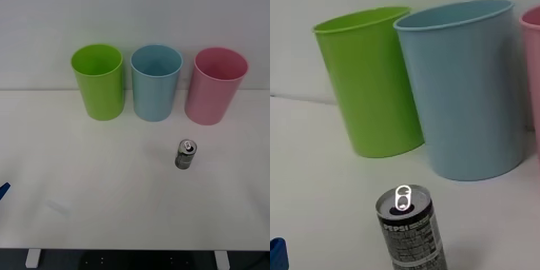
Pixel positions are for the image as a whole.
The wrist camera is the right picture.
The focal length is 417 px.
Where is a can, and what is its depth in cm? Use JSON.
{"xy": [413, 243], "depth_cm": 37.4}
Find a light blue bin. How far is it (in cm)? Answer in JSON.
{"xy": [467, 89], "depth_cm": 52.6}
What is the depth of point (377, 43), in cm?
62.1
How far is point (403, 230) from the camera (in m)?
0.367
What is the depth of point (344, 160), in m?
0.716
